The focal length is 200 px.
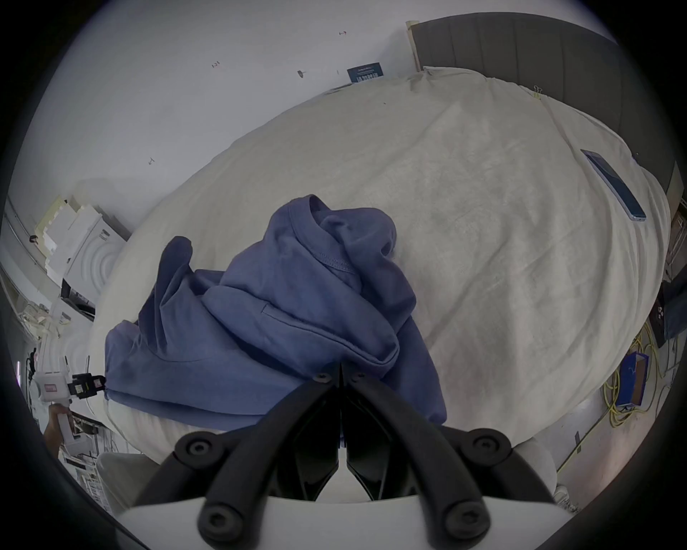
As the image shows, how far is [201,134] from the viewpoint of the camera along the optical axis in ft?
2.409

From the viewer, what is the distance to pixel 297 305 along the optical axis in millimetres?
117

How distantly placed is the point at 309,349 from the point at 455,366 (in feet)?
0.282

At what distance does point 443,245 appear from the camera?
0.464 feet

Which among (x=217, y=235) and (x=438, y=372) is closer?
(x=438, y=372)

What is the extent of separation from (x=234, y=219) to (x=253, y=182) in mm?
97

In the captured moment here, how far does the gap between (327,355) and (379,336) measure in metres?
0.030

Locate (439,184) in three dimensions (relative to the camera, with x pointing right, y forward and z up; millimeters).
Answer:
(95, 175, 90)

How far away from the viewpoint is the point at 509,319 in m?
0.099

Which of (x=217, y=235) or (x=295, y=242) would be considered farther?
(x=217, y=235)

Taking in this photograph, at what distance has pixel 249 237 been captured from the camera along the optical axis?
228 millimetres

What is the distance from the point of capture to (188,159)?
81.0cm

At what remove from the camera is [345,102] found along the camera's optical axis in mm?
452

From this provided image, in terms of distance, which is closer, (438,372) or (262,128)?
(438,372)

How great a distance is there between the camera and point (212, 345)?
0.379 ft

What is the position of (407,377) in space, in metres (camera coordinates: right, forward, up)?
(0.036, 0.104, -0.058)

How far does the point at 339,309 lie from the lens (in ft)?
0.365

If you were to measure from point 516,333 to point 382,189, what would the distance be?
0.568ft

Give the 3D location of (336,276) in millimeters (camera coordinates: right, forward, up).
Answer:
(-4, 117, -1)

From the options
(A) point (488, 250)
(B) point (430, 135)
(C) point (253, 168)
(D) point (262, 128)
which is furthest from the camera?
(D) point (262, 128)

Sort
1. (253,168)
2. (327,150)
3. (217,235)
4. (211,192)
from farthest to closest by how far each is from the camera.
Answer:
(211,192) → (253,168) → (327,150) → (217,235)

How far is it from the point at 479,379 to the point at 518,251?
0.324ft

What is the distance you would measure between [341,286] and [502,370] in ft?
0.364
